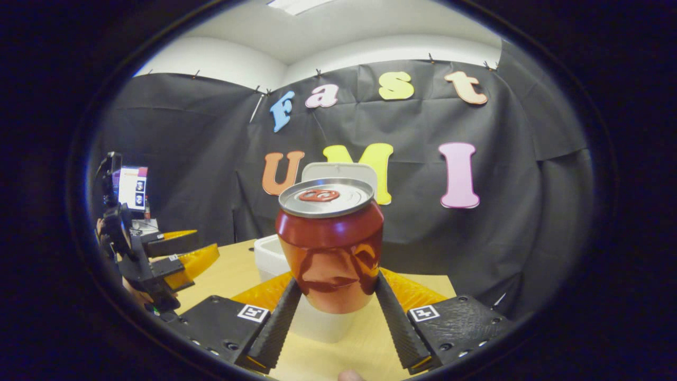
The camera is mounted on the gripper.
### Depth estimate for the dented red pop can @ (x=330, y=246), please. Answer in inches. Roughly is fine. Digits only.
3

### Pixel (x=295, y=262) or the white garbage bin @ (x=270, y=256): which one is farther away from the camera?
white garbage bin @ (x=270, y=256)

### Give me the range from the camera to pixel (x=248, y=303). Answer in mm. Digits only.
73

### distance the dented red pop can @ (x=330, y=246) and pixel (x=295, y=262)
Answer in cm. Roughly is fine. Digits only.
3

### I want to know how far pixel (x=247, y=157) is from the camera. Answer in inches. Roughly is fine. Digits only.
41

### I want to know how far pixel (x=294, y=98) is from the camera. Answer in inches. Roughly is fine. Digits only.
38

